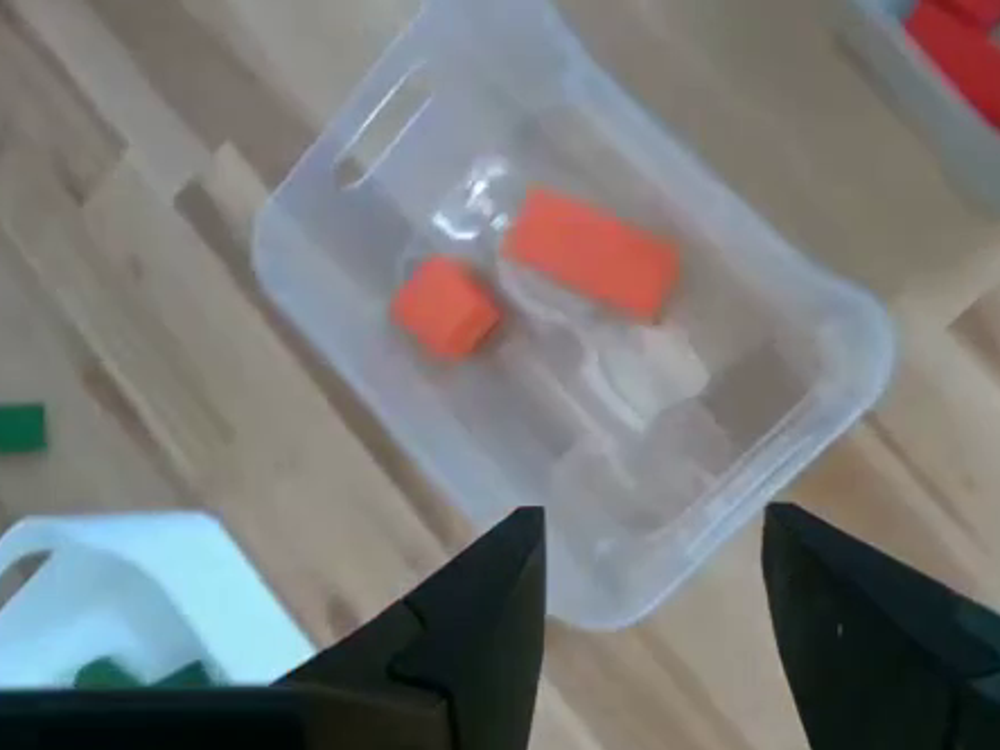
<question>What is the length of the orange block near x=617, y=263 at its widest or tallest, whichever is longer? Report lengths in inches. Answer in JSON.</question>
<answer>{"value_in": 2.7}</answer>
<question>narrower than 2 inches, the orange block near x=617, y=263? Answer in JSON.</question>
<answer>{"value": true}</answer>
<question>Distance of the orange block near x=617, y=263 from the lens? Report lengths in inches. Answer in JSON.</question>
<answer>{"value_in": 11.1}</answer>
